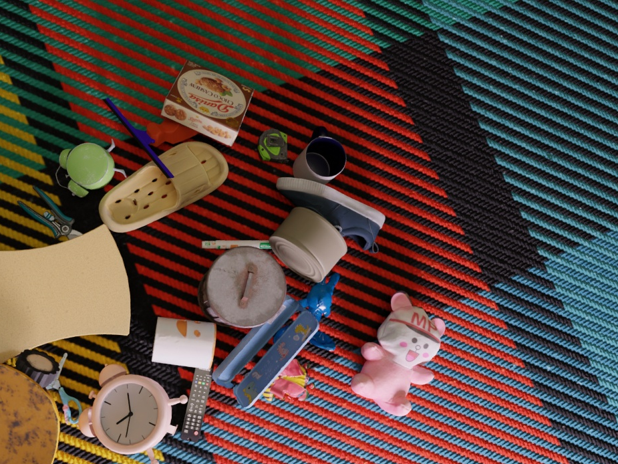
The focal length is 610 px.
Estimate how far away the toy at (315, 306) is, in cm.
114.9
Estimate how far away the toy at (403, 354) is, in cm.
115.3
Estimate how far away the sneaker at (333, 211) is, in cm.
117.3
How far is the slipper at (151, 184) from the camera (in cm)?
113.3
